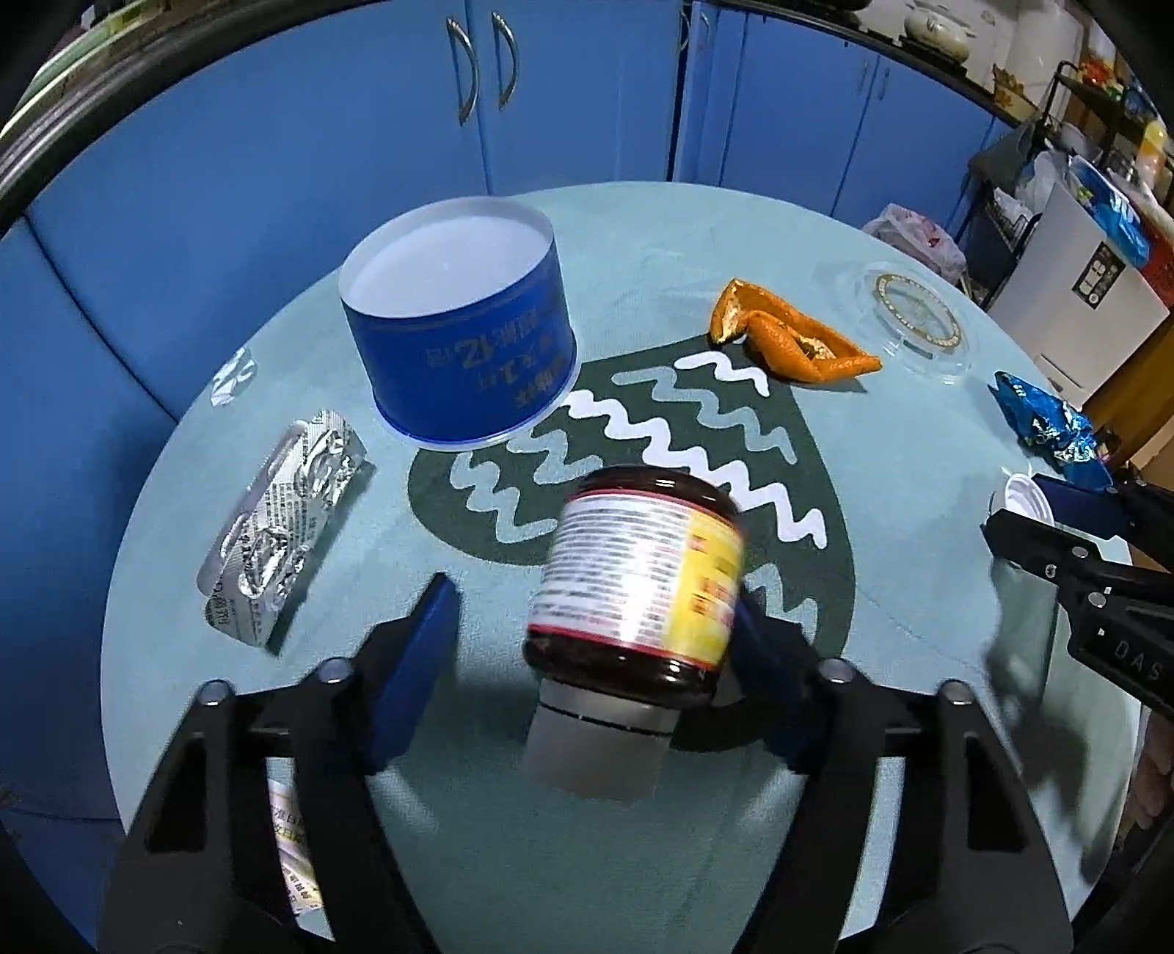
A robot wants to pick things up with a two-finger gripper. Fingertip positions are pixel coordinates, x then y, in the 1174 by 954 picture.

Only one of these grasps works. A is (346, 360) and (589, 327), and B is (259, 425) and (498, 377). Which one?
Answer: A

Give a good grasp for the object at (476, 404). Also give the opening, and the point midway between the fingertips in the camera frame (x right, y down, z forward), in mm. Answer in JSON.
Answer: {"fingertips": [[343, 363], [583, 291]], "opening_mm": 90, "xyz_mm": [-43, -52, 147]}

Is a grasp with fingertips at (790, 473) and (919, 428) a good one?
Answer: No

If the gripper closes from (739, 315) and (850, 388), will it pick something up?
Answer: No

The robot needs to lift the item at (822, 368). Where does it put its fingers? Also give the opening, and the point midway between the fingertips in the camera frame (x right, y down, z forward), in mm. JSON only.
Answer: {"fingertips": [[762, 407], [809, 302]], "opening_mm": 76, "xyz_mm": [82, -50, 165]}

